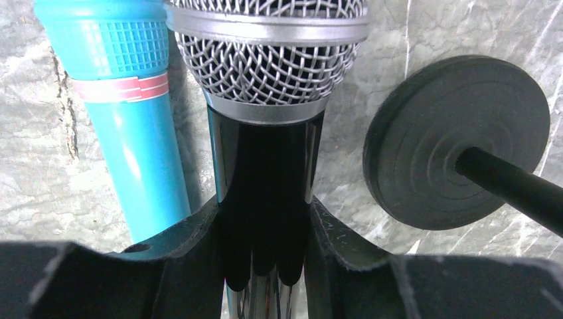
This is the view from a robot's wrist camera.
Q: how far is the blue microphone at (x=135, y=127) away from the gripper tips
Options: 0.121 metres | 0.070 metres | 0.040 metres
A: 0.070 metres
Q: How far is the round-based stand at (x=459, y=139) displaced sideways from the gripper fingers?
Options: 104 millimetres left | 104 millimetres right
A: 104 millimetres right
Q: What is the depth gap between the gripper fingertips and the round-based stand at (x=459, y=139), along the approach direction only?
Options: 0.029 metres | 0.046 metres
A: 0.029 metres
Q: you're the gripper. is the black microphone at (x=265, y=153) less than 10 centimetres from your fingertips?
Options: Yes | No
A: Yes
